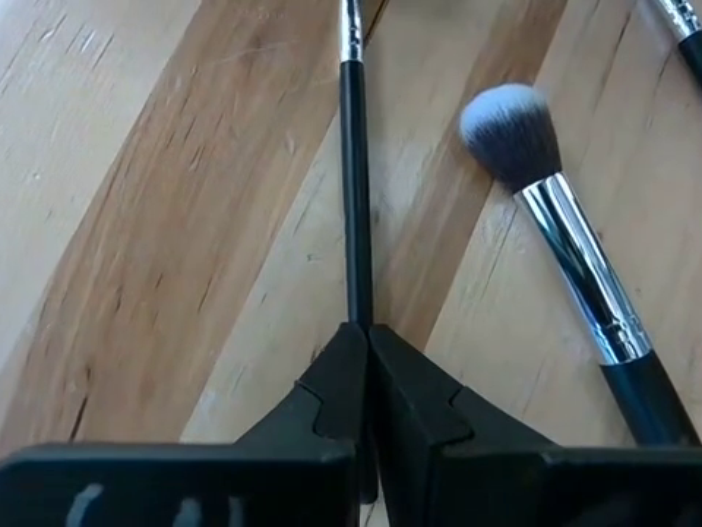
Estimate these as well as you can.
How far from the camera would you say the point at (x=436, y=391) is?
About 7.3 centimetres
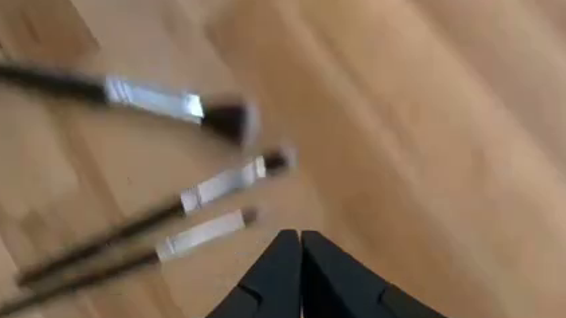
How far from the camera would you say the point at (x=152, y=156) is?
About 20.0 centimetres
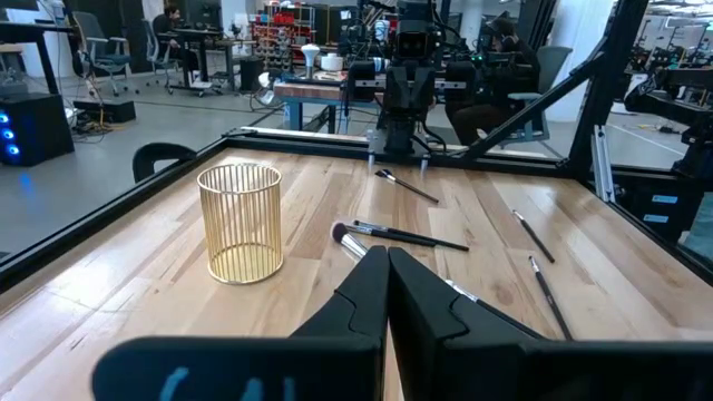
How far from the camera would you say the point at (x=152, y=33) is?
About 438.0 centimetres
